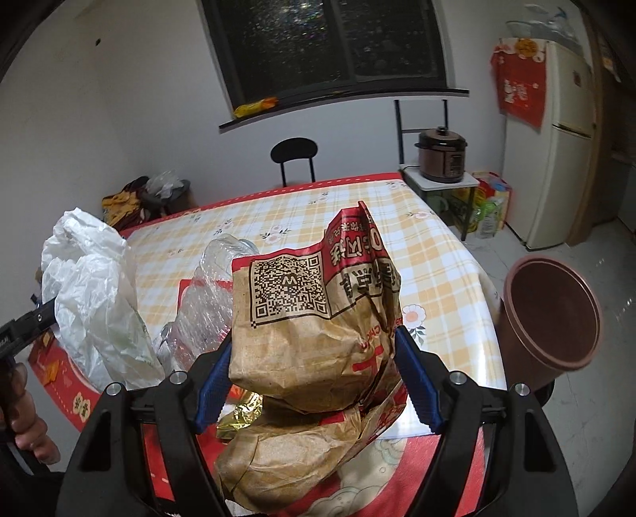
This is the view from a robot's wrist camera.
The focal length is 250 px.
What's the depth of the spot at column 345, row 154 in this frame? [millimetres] 1391
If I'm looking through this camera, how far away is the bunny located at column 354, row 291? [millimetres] no bunny in this image
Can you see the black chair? yes
